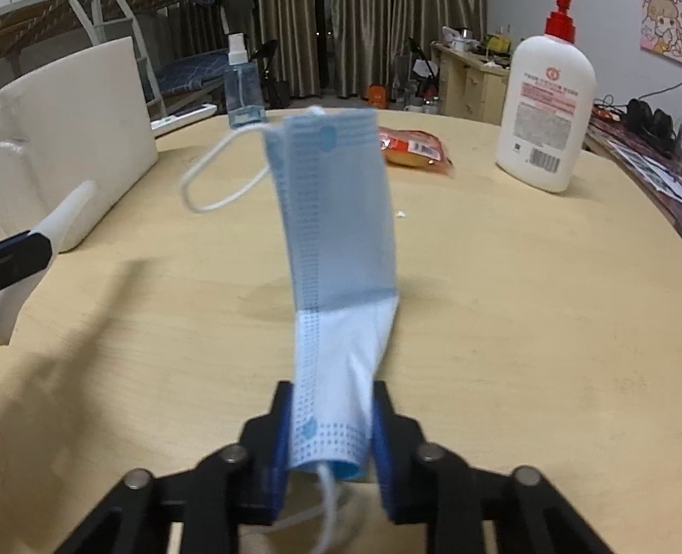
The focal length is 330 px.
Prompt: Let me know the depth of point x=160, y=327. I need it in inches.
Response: approx. 6.0 inches

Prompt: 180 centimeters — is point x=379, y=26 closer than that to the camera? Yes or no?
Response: no

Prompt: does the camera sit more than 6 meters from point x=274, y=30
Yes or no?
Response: no

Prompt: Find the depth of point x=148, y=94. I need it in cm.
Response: approx. 225.3 centimeters

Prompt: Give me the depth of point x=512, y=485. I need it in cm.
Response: approx. 5.8 centimeters

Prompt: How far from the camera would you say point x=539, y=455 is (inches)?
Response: approx. 4.0 inches

